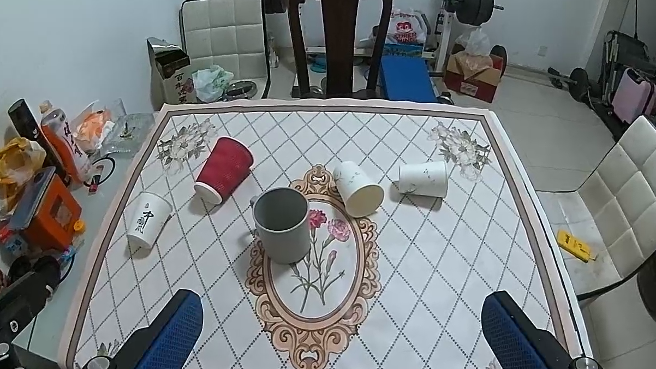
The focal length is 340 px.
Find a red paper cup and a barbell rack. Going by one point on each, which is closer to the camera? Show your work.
Red paper cup: at (224, 170), depth ≈ 60.3 cm
Barbell rack: at (452, 1), depth ≈ 190.4 cm
Comparison: 60.3 < 190.4
Closer: red paper cup
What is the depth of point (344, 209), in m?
0.629
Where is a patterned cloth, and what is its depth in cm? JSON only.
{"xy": [452, 290], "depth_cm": 52.4}
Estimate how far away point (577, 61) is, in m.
2.463
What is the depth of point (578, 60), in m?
2.456
